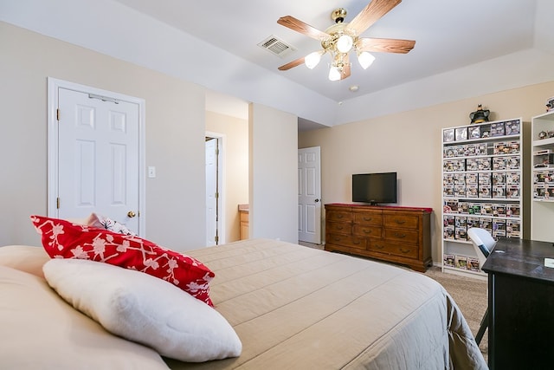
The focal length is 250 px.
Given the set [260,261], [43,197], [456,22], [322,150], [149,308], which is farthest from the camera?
[322,150]

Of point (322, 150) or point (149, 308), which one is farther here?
point (322, 150)

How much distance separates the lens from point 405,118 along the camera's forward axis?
4195 millimetres

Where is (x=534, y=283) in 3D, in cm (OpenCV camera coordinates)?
(133, 51, 128)

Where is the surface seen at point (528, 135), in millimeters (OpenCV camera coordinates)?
(3208, -629, 3154)

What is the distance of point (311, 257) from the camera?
1785mm

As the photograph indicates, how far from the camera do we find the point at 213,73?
3.16 metres

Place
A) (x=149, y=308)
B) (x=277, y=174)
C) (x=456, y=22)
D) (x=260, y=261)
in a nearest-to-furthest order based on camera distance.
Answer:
1. (x=149, y=308)
2. (x=260, y=261)
3. (x=456, y=22)
4. (x=277, y=174)

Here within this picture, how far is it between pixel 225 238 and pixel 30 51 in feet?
11.2

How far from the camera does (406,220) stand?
3.73 metres

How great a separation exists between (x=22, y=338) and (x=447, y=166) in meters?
4.35

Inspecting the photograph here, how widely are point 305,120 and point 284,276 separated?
3.71 metres

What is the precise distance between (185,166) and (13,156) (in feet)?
4.65

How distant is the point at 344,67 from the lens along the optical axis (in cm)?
260

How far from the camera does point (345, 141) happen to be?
16.3 feet

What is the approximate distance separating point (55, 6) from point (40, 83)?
0.66 metres

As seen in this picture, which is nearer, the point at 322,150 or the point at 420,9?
the point at 420,9

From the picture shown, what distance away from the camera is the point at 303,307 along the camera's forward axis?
1.06 m

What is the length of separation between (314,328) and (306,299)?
9.3 inches

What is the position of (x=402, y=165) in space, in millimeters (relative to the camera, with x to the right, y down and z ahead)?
(2153, -340, 4227)

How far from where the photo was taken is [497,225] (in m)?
3.20

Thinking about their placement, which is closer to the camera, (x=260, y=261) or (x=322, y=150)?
(x=260, y=261)

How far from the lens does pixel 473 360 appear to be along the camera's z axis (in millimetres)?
1230
